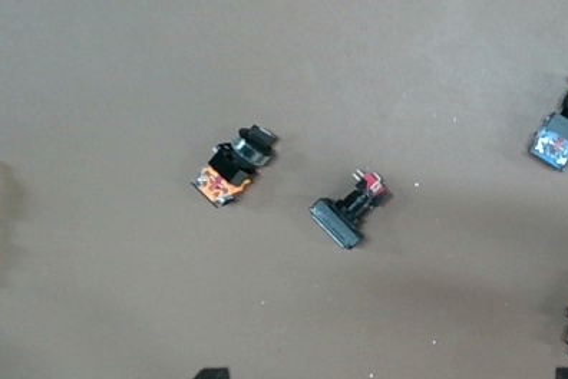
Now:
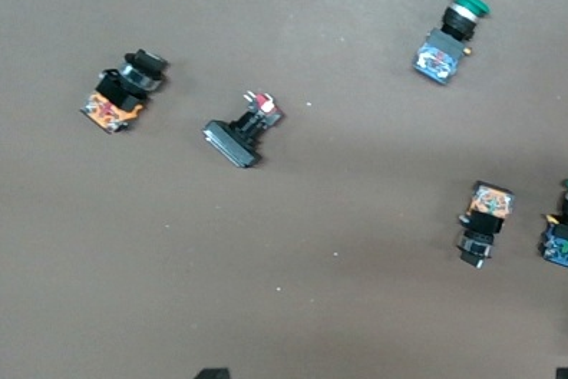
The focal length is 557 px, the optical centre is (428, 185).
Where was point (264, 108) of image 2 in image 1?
[373, 188]
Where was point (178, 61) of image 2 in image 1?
[288, 136]
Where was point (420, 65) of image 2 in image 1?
[538, 150]
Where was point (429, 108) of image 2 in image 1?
[542, 193]
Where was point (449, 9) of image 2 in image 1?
out of view
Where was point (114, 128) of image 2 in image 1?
[221, 202]
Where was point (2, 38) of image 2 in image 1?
[125, 109]
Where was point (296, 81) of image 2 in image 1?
[405, 160]
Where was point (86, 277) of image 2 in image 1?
[179, 349]
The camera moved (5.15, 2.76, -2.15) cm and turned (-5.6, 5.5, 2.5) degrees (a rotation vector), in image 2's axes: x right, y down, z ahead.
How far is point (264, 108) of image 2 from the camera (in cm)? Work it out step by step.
In image 1: (373, 188)
Lens distortion: small
With the camera's turn undone = (373, 188) rotated by (5.6, -5.5, -2.5) degrees = (317, 137)
Disparity in x = 317 − 264 = 53 px
Pixels from centre = 317 − 428 = -111 px
Depth = (focal length × move right − pixels from centre × move ahead) ÷ disparity = (557 × 5.15 − (-111) × (-2.15)) ÷ 53 = (2868.55 − 238.65) ÷ 53 = 2629.9 ÷ 53 = 49.6 cm
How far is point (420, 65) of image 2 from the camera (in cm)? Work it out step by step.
In image 1: (538, 150)
Lens distortion: small
With the camera's turn undone = (538, 150) rotated by (5.6, -5.5, -2.5) degrees = (481, 92)
Disparity in x = 481 − 420 = 61 px
Pixels from centre = 481 − 428 = 53 px
Depth = (focal length × move right − pixels from centre × move ahead) ÷ disparity = (557 × 5.15 − 53 × (-2.15)) ÷ 61 = (2868.55 − (-113.95)) ÷ 61 = 2982.5 ÷ 61 = 48.9 cm
